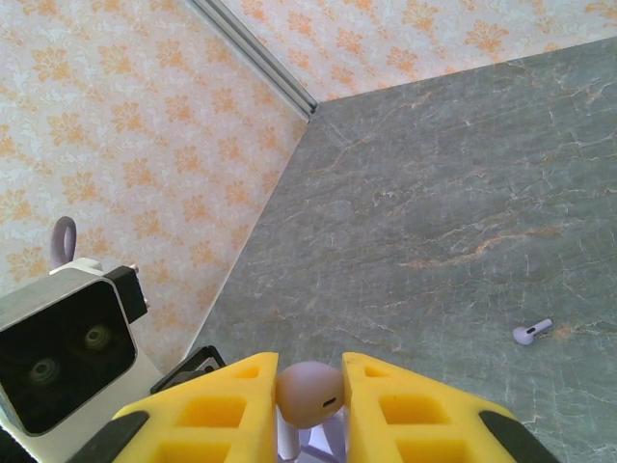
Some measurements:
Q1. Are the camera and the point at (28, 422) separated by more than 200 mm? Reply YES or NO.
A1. NO

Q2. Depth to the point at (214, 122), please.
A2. Around 749 mm.

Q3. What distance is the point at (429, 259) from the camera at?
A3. Roughly 439 mm.

